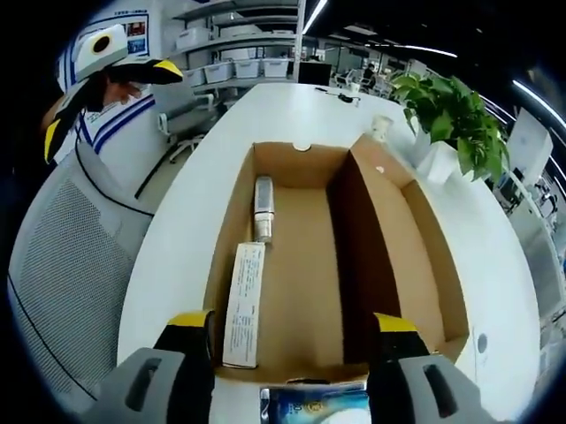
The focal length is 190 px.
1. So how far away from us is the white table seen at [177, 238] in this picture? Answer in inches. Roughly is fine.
The depth is 10 in.
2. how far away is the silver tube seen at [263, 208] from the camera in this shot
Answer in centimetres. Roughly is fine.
Estimated at 26 cm.
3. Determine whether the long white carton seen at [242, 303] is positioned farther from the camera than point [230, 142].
no
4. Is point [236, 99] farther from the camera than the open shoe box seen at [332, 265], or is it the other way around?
Point [236, 99] is the farther one.
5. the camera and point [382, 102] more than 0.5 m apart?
yes
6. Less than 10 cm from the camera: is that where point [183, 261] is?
no
